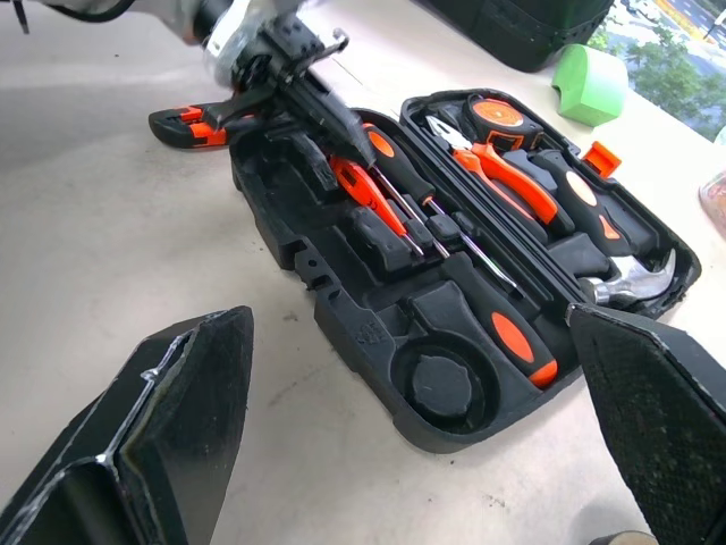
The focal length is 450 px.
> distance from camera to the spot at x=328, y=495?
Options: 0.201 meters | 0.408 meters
0.201 meters
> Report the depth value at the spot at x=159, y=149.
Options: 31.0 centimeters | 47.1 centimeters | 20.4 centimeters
31.0 centimeters
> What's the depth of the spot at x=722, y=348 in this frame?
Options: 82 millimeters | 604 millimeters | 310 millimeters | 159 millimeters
310 millimeters
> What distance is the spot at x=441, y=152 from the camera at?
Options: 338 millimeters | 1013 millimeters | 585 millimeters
338 millimeters
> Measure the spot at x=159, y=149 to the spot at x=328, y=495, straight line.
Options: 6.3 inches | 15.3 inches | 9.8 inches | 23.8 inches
9.8 inches
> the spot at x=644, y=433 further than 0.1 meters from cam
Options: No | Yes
No
